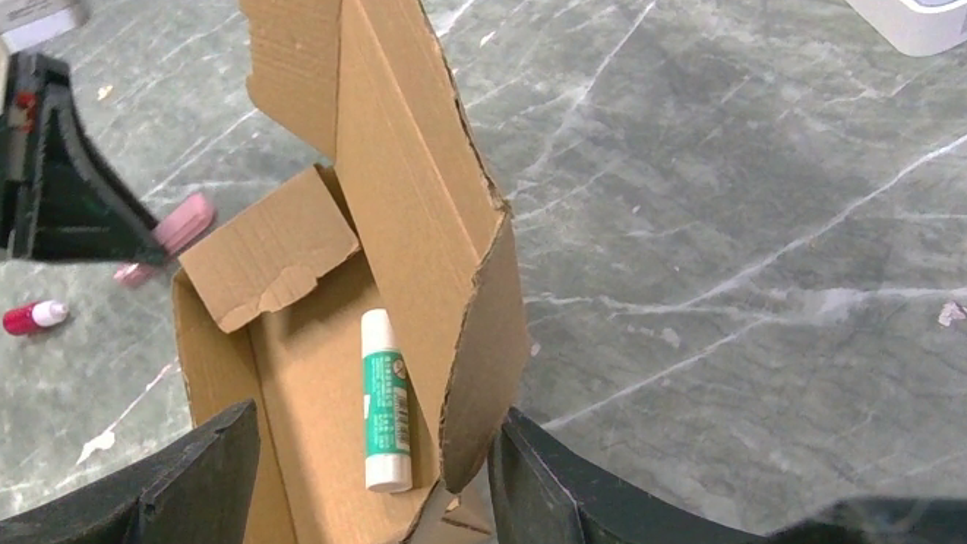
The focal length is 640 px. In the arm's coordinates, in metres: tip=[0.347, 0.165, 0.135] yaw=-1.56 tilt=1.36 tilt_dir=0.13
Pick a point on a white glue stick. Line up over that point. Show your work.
White glue stick: pixel (388, 445)
Where the gripper would land: (532, 514)
Error right in the image ≈ -0.053 m
Error up in the image ≈ 0.030 m
Image right, in the arm's axes = (cos(yaw), sin(yaw)) = (cos(-1.56), sin(-1.56)) = (0.011, -1.000)
Image up, in the arm's axes = (-sin(yaw), cos(yaw)) = (1.000, 0.011)
Move = error right · image right + error up · image up = -0.053 · (0.011, -1.000) + 0.030 · (1.000, 0.011) = (0.029, 0.053) m
Target = tip + move = (0.347, 0.165) + (0.029, 0.053) = (0.376, 0.218) m
Distance to move = √(0.029² + 0.053²) = 0.060 m
Lined up already (within 0.02 m)? 0.060 ≥ 0.02, so no
